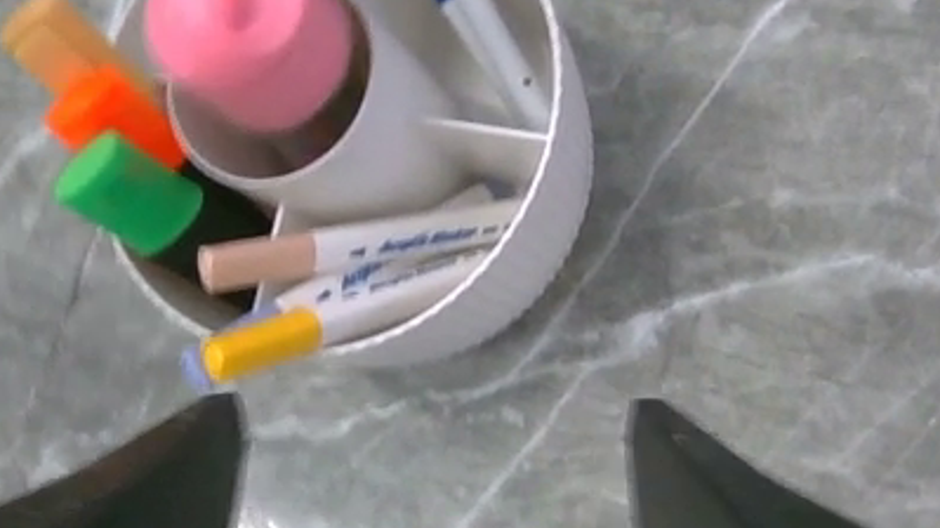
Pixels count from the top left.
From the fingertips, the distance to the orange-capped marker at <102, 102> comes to 16 cm.
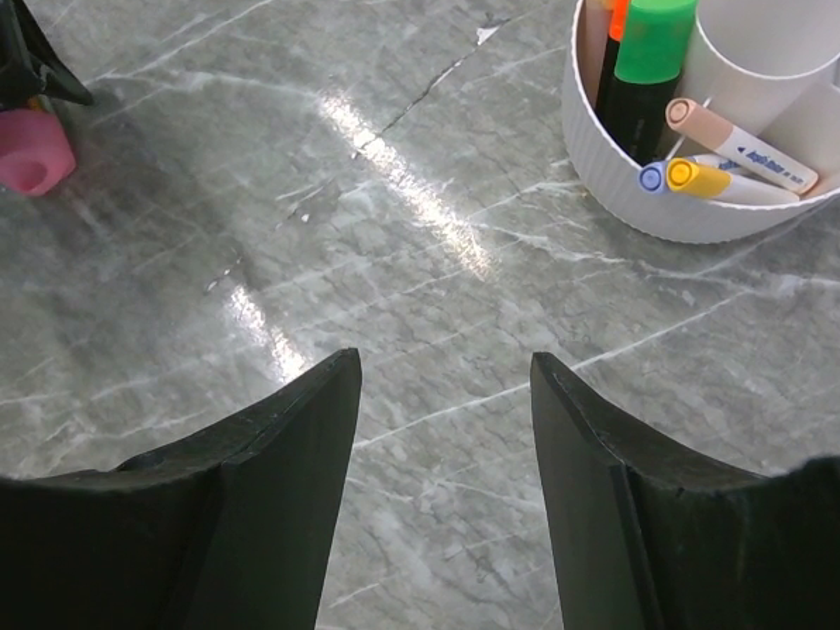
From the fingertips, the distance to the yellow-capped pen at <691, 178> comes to 12 cm.
